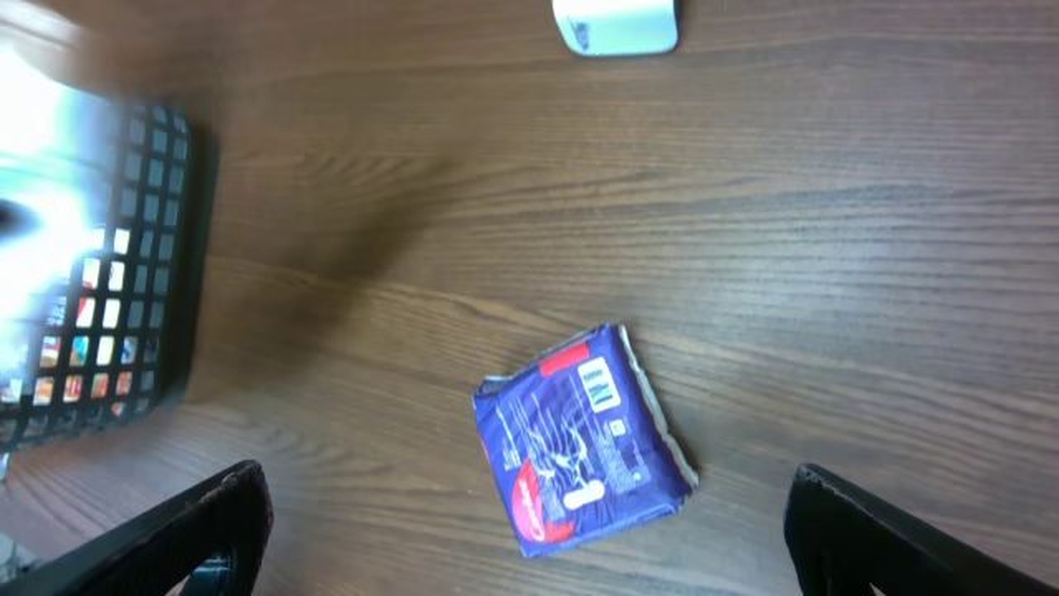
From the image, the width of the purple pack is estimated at 125 millimeters.
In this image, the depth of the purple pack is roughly 353 millimeters.
